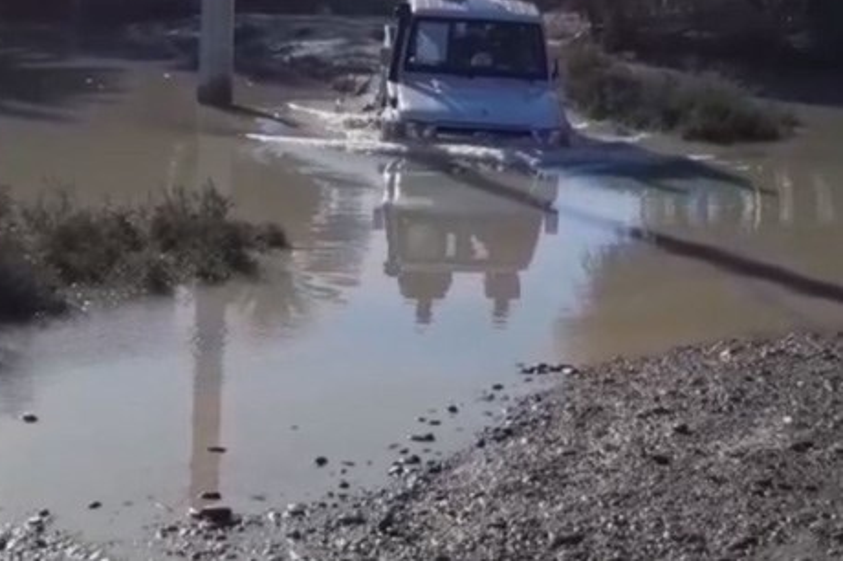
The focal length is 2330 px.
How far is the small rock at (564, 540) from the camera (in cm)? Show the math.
Edge pixels: (549, 543), (584, 536)
Actual size: about 12.8 cm
Size in pixels = sqrt((584 - 549)^2 + (543 - 536)^2) = 36 px
Distance = focal length * actual size / size in pixels = 2330 * 12.8 / 36 = 828.4 cm
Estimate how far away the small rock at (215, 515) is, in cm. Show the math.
Edge pixels: (190, 515), (234, 515)
Actual size: about 17.5 cm
Size in pixels = 234 - 190 = 44 px
Distance = focal length * actual size / size in pixels = 2330 * 17.5 / 44 = 926.7 cm
